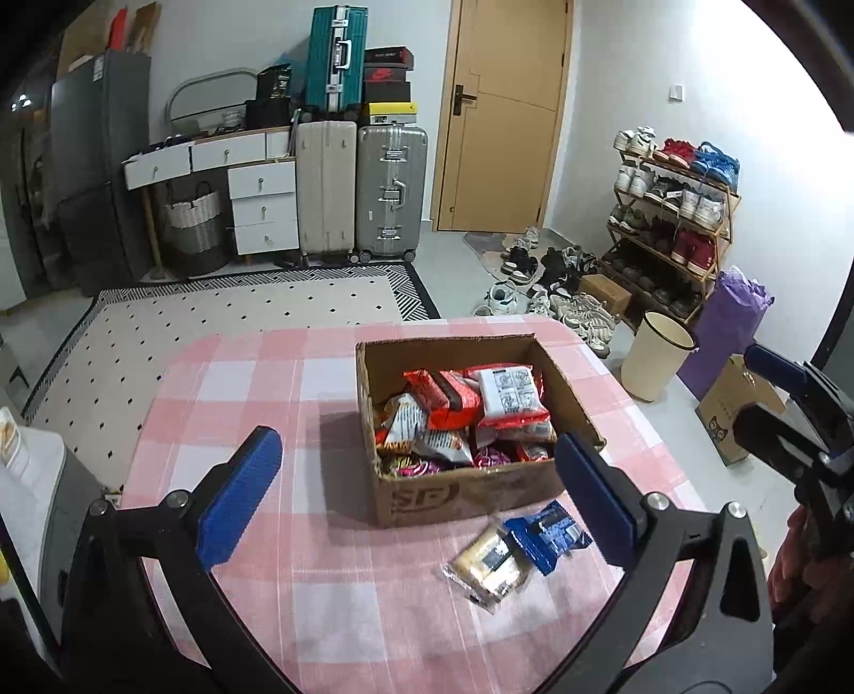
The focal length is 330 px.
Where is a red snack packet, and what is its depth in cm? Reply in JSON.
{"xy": [452, 403], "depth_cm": 26.4}
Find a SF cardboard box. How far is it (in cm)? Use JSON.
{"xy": [467, 493], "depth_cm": 23.1}
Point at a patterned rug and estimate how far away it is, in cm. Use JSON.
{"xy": [152, 333], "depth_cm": 106.5}
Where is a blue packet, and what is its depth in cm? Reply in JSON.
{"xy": [550, 533], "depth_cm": 23.4}
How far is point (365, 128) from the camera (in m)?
1.348
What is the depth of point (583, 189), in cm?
204.7
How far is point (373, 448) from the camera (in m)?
0.225
